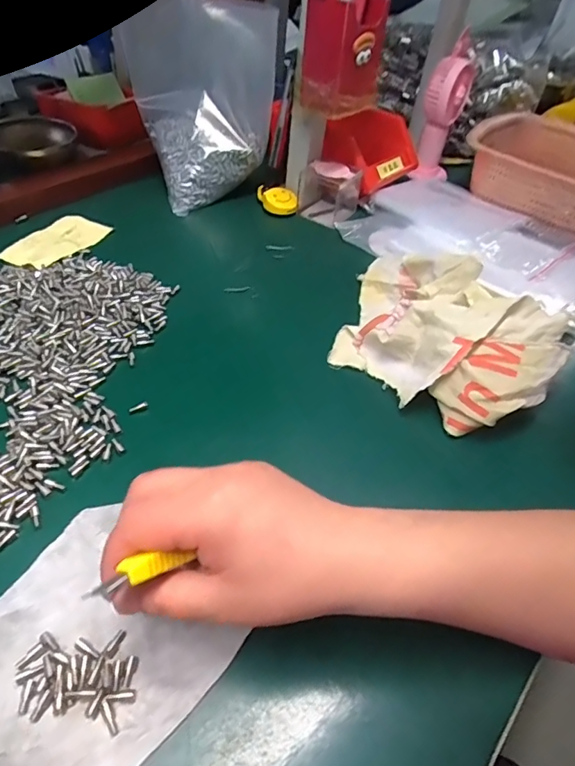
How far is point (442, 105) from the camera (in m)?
0.67
